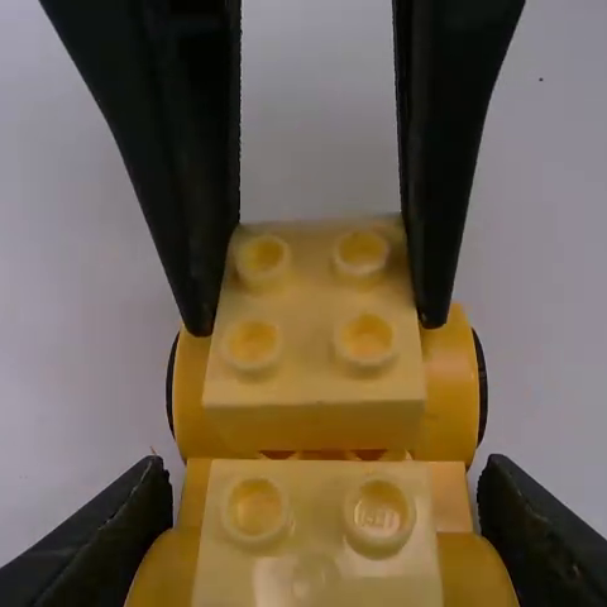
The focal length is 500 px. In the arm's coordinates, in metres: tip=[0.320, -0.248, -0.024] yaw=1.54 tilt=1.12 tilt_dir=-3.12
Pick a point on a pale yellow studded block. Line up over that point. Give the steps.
Pale yellow studded block: at (316, 557)
Going straight down, the gripper lands at: (314, 487)
Error right in the image ≈ 0.004 m
Error up in the image ≈ -0.018 m
Image right, in the arm's axes = (cos(yaw), sin(yaw)) = (cos(1.54), sin(1.54)) = (0.031, 1.000)
Image up, in the arm's axes = (-sin(yaw), cos(yaw)) = (-1.000, 0.031)
Move = error right · image right + error up · image up = 0.004 · (0.031, 1.000) + (-0.018) · (-1.000, 0.031) = (0.018, 0.003) m
Target = tip + move = (0.320, -0.248) + (0.018, 0.003) = (0.338, -0.245) m
Distance to move = √(0.018² + 0.003²) = 0.018 m
Lined up already (within 0.02 m)? 0.018 < 0.02, so yes
